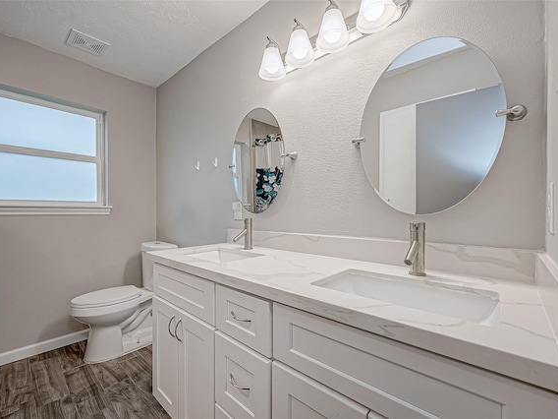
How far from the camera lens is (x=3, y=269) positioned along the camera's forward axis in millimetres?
1966

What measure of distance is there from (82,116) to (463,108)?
9.50ft

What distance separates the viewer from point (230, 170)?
1947 millimetres

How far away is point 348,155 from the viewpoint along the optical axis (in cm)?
128

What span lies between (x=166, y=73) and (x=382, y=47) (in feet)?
6.89

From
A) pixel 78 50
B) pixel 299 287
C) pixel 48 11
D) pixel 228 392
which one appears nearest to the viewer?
pixel 299 287

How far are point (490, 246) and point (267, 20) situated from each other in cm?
169

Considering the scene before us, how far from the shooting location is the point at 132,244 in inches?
104

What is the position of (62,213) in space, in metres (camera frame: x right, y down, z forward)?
(-1.80, 0.04, 2.23)

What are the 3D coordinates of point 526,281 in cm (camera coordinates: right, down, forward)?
(76, 22, 83)

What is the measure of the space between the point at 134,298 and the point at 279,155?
1.57m

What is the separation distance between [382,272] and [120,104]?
275 cm

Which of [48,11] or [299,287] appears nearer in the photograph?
[299,287]

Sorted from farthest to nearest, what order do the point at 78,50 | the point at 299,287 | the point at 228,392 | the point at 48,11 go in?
the point at 78,50 > the point at 48,11 > the point at 228,392 > the point at 299,287

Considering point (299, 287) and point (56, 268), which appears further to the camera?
point (56, 268)

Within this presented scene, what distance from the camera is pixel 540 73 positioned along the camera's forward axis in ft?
2.70

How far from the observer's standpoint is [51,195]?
2254mm

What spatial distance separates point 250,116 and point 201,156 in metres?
0.65

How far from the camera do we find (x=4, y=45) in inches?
76.9

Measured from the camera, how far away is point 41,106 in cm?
223

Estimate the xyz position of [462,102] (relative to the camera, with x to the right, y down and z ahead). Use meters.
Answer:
(0.65, -0.38, 0.96)

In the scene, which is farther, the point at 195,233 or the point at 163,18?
the point at 195,233

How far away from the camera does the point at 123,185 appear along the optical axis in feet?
8.44
